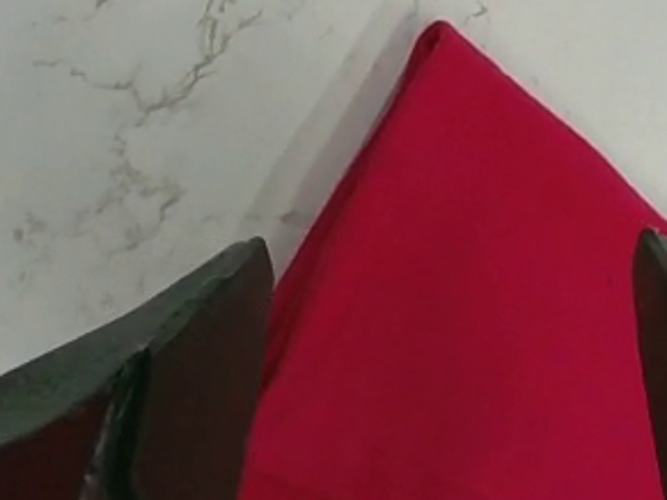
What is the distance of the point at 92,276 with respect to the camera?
207 millimetres

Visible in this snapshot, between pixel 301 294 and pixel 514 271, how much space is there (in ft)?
0.235

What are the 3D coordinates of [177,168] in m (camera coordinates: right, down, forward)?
(-0.036, -0.019, 0.215)

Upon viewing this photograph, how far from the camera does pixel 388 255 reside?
0.777 feet

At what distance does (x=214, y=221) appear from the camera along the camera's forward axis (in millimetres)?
219

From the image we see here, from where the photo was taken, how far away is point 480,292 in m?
0.252

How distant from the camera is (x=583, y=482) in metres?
0.267

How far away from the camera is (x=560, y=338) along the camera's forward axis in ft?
0.869

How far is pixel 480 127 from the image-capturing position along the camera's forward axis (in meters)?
0.248

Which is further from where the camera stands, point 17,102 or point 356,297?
point 356,297

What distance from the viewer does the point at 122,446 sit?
0.299ft

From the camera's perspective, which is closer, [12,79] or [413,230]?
[12,79]

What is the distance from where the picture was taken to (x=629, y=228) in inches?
10.90

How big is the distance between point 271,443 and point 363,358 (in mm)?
32

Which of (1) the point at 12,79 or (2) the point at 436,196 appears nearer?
(1) the point at 12,79

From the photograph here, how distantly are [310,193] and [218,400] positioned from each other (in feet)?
0.366

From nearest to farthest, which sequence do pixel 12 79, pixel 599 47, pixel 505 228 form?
pixel 12 79
pixel 505 228
pixel 599 47

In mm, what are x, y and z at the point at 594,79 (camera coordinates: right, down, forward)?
(83, -54, 274)

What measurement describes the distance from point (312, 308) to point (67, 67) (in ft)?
0.260

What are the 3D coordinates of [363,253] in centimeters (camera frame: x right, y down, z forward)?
(0.8, 0.1, 23.3)

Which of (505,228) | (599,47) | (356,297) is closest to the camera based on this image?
(356,297)

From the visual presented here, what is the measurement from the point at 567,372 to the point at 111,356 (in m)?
0.191
